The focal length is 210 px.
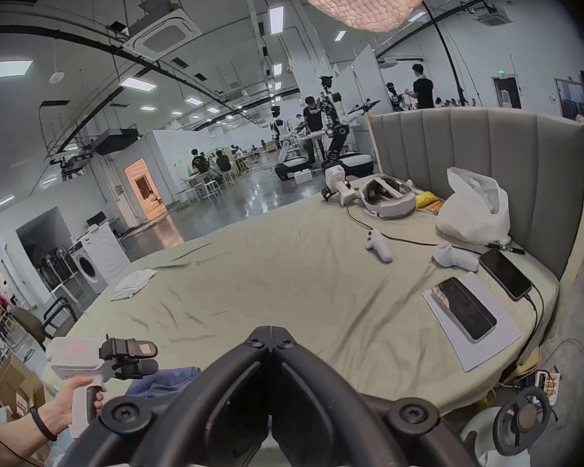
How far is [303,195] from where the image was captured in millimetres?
2972

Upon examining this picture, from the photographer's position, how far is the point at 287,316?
480mm

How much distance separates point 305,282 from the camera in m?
0.57

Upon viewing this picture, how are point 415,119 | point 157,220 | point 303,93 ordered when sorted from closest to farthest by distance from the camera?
point 415,119, point 303,93, point 157,220

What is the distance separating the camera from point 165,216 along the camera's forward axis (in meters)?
5.89

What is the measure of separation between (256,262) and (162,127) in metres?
8.34

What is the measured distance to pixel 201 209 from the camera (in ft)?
15.43

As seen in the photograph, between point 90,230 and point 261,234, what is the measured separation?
2679 mm

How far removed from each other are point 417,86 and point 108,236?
5611mm

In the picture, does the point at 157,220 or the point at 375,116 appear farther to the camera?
the point at 157,220

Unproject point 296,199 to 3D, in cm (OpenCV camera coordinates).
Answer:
(7.1, -48.4, 293.3)

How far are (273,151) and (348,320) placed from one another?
7422 millimetres

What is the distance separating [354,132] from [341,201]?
12.706 ft

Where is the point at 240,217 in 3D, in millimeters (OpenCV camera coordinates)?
(-770, -238, 3040)

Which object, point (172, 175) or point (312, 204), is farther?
point (172, 175)

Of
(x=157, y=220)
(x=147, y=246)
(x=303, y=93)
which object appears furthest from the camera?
(x=157, y=220)

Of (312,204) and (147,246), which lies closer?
(312,204)

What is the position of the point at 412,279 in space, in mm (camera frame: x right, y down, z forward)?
(295, 109, 450)

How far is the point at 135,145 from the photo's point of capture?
5.66 metres

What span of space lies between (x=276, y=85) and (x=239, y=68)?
5.545 feet

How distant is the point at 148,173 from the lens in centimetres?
609.2

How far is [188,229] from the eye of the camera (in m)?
3.48

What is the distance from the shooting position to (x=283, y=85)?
665.7 centimetres
